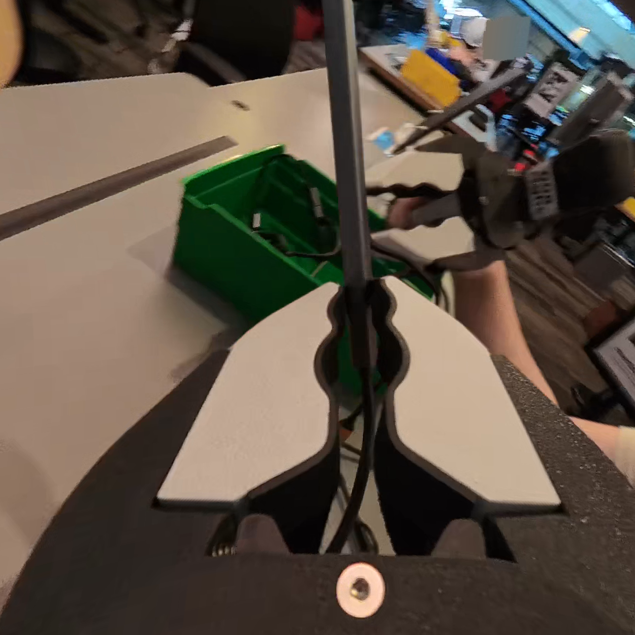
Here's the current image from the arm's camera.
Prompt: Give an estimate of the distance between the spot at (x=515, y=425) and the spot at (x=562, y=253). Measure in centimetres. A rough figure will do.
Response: Roughly 491 centimetres in a straight line.

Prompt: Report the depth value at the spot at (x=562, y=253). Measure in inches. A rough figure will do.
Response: Estimated at 161 inches.

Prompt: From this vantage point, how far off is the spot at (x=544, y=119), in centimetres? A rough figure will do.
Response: It's 237 centimetres away.

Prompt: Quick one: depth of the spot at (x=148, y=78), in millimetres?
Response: 681 millimetres.

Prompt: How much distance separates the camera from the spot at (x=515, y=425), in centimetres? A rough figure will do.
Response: Roughly 7 centimetres from the viewpoint.

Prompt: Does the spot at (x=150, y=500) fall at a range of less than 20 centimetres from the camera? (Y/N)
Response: Y

